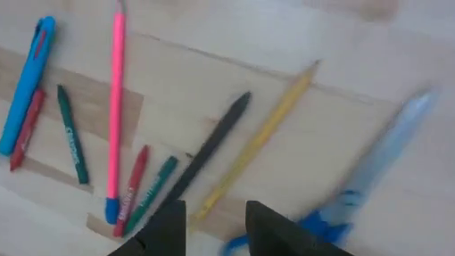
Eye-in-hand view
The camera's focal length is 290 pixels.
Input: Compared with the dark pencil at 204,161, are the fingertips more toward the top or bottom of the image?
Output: bottom
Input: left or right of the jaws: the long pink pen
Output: left
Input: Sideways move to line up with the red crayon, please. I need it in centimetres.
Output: left 5.7 centimeters
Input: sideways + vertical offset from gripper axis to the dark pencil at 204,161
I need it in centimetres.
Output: right 0.2 centimeters and down 2.1 centimeters
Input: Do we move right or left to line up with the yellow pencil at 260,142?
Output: right
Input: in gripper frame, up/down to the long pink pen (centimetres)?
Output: up 1.6 centimeters
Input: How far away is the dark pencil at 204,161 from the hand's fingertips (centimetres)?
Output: 11.5 centimeters
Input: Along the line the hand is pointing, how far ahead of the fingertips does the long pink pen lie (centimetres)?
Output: 14.0 centimeters
